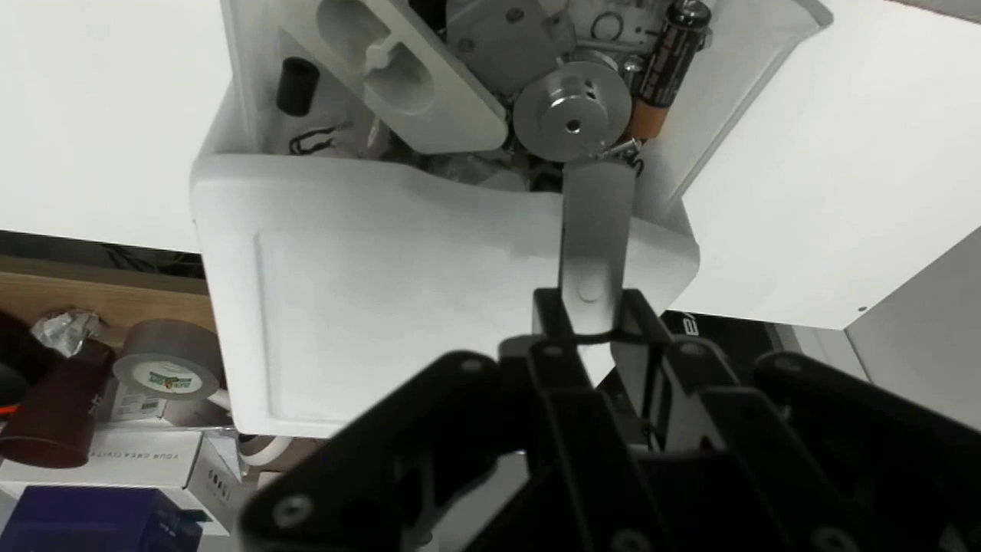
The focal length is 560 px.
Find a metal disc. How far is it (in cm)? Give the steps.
Location: (563, 108)
Opposite edges: (521, 144), (624, 83)
Size in pixels = √((624 − 521)² + (144 − 83)²) = 120 px
Actual size ≈ 4.2 cm
Depth = focal length × actual size / size in pixels = 560 × 4.2 / 120 = 19.6 cm
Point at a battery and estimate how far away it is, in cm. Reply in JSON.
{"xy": [670, 63], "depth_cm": 18.6}
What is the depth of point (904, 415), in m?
0.103
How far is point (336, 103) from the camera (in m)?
0.207
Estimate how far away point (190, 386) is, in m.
0.713
